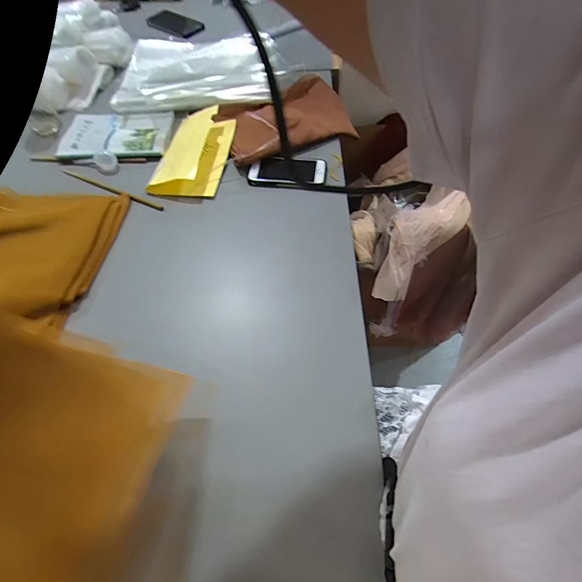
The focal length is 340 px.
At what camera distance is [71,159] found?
0.646 meters

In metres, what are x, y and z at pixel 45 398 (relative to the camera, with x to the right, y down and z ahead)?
(-0.223, 0.098, 0.313)

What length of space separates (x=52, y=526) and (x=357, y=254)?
596mm

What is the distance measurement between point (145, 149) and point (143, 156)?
0.55 inches

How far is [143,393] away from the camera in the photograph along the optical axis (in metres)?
0.357

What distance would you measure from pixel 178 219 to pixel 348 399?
15.77 inches

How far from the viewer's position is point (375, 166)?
92.2 centimetres

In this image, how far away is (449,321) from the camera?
0.856 m

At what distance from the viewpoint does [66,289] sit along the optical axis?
0.490 meters

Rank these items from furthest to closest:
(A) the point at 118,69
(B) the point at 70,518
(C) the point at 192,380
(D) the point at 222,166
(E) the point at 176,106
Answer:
(A) the point at 118,69 > (E) the point at 176,106 > (D) the point at 222,166 > (C) the point at 192,380 > (B) the point at 70,518

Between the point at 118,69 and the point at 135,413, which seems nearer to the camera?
the point at 135,413

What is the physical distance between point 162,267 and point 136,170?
0.219 m

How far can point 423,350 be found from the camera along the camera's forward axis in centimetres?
114.5

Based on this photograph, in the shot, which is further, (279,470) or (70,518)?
(279,470)

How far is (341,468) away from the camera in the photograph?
0.394 meters

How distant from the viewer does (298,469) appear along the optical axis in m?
0.396

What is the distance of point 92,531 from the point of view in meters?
0.276

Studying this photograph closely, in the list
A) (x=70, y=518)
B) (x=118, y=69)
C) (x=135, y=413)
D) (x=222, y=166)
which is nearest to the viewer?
(x=70, y=518)

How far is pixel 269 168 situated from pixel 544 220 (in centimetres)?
52.1

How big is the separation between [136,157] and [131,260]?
23.3 cm

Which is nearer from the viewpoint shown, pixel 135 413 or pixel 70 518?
pixel 70 518

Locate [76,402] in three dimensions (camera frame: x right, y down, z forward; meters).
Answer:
(-0.203, 0.105, 0.325)

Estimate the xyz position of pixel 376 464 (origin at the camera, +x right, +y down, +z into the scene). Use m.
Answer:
(0.097, 0.197, 0.391)
